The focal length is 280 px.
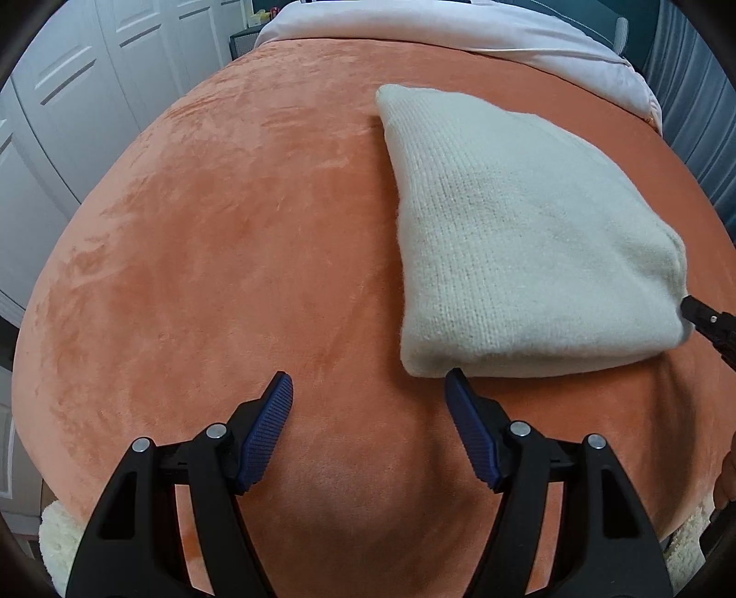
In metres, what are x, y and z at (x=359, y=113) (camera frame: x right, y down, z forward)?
(-0.011, -0.216, 0.280)

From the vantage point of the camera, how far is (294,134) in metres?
0.253

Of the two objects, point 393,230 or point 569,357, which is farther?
point 393,230

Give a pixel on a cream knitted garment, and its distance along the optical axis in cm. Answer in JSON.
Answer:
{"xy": [520, 239], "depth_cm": 11.3}

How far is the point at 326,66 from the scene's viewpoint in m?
0.383

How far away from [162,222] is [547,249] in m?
0.276

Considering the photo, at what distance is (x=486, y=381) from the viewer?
5.62 inches

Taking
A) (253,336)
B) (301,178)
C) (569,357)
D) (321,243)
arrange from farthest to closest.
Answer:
(301,178) → (321,243) → (253,336) → (569,357)

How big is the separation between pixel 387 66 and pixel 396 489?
59.2 centimetres

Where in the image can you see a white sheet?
[437, 27]

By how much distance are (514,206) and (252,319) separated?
0.154 metres

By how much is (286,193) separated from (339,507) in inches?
8.45

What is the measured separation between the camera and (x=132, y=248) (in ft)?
0.579

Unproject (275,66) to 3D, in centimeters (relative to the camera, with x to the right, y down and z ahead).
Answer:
(-18.3, -45.7, 39.5)

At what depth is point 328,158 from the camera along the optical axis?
0.758 ft

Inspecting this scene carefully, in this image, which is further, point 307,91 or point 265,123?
point 307,91

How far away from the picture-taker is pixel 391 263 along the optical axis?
7.03 inches

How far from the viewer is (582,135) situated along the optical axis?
0.325m

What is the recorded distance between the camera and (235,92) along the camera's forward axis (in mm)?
329
